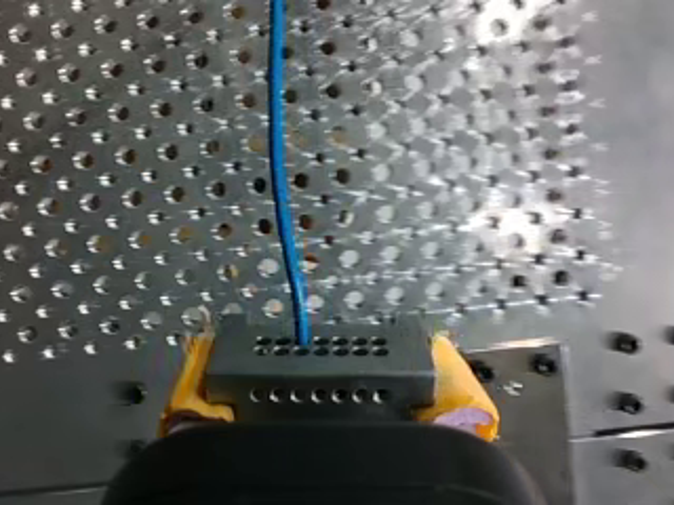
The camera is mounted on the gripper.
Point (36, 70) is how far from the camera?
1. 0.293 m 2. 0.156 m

1

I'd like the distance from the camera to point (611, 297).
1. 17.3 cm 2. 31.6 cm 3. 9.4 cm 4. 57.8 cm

2

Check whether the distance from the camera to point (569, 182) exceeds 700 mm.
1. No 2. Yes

1

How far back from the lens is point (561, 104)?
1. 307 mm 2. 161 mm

1

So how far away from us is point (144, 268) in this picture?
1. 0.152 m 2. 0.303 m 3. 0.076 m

2

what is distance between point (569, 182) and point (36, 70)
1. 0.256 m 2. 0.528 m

1

